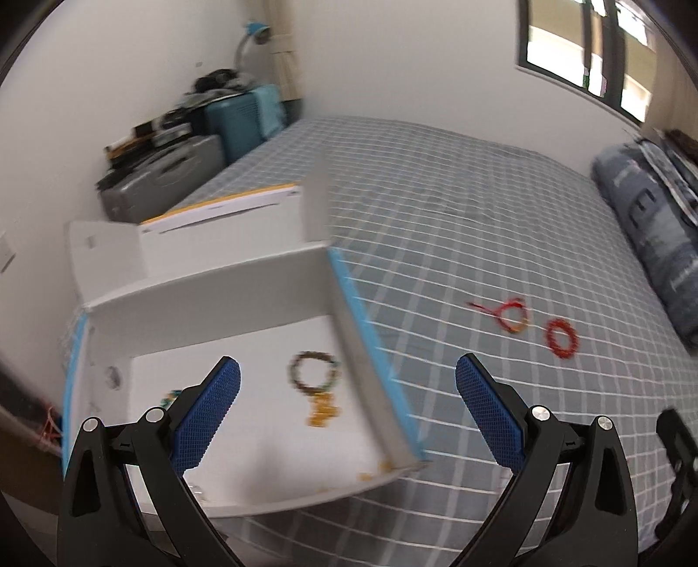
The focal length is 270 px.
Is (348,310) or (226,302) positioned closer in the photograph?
(348,310)

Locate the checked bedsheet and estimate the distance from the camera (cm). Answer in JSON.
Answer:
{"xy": [458, 210], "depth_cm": 60.2}

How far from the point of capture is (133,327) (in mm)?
266

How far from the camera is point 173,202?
68.9 centimetres

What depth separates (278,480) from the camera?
0.219m

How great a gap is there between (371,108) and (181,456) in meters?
1.276

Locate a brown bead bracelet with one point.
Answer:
[311, 371]

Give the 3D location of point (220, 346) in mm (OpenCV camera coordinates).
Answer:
(-170, 80, 327)

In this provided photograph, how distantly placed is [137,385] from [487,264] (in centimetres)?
61.6

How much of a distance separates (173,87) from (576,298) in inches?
56.34

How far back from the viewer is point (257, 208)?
0.464m

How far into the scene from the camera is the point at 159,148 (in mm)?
655

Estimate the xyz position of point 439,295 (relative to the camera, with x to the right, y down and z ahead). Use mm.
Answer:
(142, 14, 398)

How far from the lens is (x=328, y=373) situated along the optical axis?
30.7cm

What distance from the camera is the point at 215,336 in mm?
327

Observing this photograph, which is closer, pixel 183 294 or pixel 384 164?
pixel 183 294

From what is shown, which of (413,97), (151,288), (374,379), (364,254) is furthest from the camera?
(413,97)

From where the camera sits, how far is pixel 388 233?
0.520 m

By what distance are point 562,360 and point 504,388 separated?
360 millimetres
